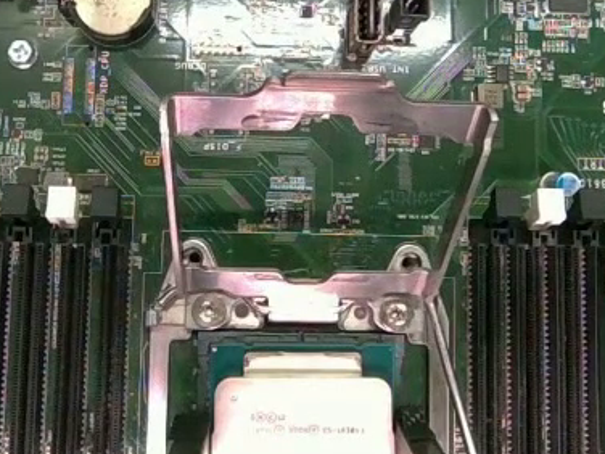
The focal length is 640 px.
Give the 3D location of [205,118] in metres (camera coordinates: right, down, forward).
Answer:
(-0.017, -0.019, 0.111)

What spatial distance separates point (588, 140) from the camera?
17.4 centimetres

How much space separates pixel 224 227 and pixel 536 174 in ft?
0.275

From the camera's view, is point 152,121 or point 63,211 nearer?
point 63,211

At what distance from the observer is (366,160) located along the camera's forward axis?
16.8 cm

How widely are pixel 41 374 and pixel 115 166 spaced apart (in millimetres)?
55

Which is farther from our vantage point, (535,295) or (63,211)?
(535,295)

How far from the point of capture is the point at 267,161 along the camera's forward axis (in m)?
0.166

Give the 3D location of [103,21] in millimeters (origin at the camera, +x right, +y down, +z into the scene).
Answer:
(-51, -52, 157)

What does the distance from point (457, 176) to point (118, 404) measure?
104mm

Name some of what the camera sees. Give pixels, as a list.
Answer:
- thin wire locking lever [451,382]
- cpu cover [301,110]

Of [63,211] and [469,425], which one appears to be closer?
[63,211]

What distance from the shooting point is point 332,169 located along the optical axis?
0.549 ft

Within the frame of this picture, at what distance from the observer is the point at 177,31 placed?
164 millimetres

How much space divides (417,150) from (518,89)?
32mm

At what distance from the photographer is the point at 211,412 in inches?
6.12

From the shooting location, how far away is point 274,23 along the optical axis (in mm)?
167

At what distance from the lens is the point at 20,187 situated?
143 mm
